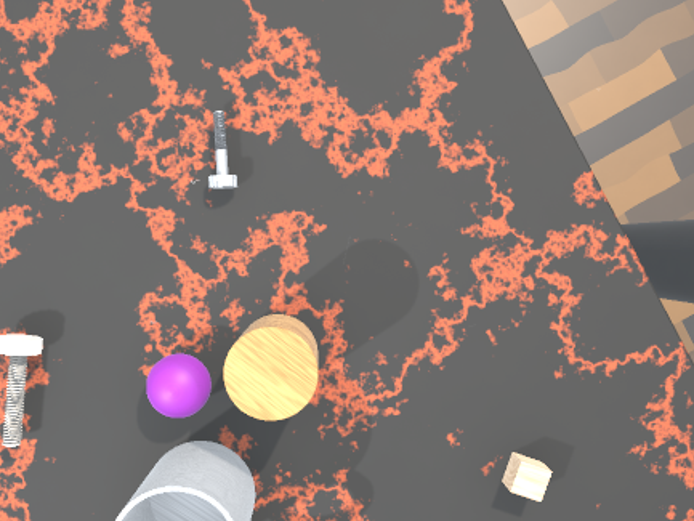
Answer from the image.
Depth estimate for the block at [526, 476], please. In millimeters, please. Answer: 480 millimetres.
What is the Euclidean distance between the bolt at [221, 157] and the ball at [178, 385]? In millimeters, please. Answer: 153 millimetres.
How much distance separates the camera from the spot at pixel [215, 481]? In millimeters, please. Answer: 424 millimetres.
